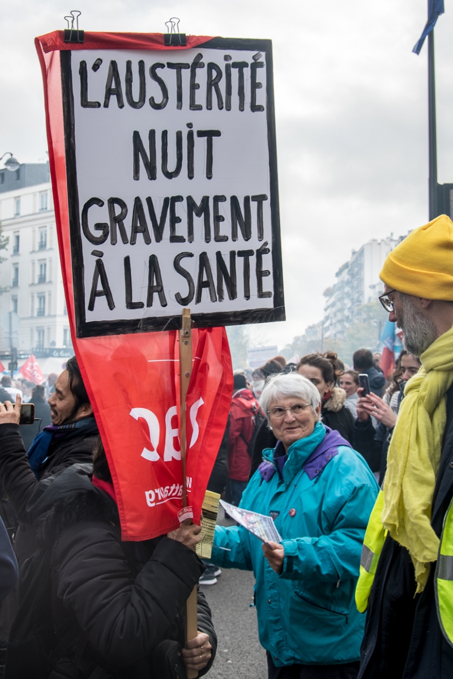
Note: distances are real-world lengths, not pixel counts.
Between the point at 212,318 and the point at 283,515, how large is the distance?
1.05 meters

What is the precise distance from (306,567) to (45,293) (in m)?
48.9

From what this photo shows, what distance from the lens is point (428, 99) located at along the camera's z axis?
5750mm

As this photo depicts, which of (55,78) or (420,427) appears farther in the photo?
(55,78)

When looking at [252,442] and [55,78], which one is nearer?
[55,78]

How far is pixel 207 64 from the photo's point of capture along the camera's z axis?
2.05m

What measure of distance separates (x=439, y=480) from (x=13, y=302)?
160ft

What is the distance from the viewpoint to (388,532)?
1730 mm

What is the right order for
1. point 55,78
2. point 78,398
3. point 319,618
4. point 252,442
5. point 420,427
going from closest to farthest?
point 420,427 < point 55,78 < point 319,618 < point 78,398 < point 252,442

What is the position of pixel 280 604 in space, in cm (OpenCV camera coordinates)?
(23, 112, 250)

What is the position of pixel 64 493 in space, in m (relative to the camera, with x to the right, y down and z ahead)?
(-0.51, 0.48, 1.84)

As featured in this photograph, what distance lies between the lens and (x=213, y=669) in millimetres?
4094

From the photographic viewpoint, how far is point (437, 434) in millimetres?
1600

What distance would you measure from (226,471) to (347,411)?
175 cm

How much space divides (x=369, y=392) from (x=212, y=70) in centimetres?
293

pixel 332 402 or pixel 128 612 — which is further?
pixel 332 402

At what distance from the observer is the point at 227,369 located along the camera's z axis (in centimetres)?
210

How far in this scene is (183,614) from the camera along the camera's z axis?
1918mm

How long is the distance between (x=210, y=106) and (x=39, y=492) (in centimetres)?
166

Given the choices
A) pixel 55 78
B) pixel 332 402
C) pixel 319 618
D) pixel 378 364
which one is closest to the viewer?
pixel 55 78

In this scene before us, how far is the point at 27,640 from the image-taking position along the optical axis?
1886 mm

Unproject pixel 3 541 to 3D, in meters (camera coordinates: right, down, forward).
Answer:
(-0.64, 0.58, 1.69)

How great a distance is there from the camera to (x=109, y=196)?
6.33 feet
